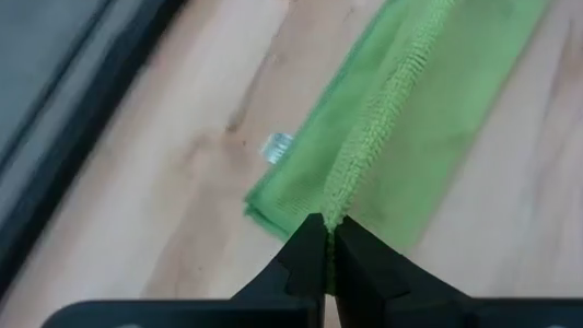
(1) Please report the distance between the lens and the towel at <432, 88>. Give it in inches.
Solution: 8.3 inches
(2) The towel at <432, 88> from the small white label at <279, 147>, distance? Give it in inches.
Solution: 3.9 inches
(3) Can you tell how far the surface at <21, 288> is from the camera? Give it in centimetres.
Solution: 24.1 centimetres
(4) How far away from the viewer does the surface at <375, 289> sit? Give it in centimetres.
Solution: 6.2 centimetres
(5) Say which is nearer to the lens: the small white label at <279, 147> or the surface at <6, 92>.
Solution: the small white label at <279, 147>
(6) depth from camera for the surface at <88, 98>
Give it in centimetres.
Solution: 26.2 centimetres
